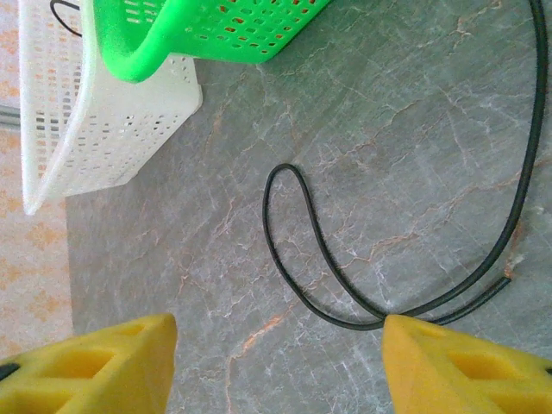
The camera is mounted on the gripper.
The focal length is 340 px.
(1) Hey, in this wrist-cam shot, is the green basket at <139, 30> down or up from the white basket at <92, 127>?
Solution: Up.
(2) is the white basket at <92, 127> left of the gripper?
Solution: Yes.
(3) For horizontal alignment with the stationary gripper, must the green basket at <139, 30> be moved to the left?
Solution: No.
